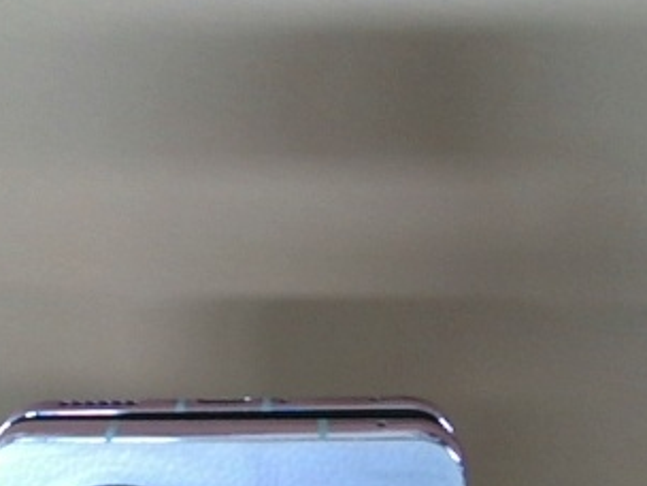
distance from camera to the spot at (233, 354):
8.8 inches
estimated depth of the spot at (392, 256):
8.3 inches
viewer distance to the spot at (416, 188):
8.1 inches
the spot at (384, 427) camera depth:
4.7 inches
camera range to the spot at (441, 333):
8.5 inches
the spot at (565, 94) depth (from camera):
7.7 inches
